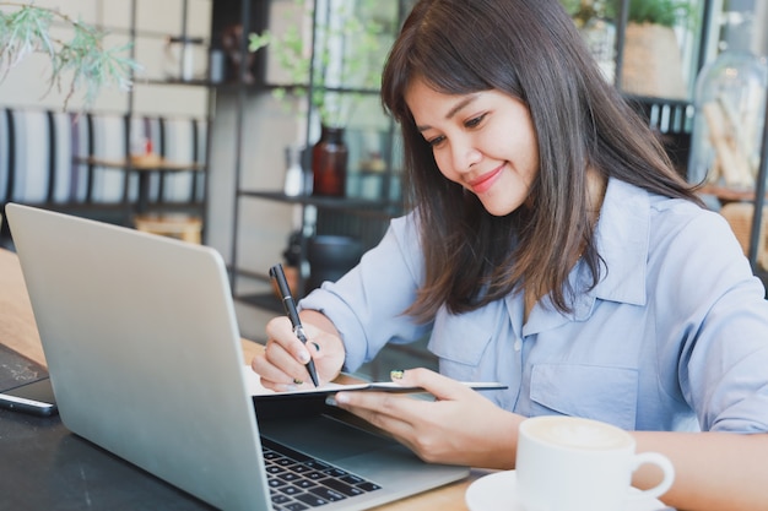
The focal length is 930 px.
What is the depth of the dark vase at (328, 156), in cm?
369.9
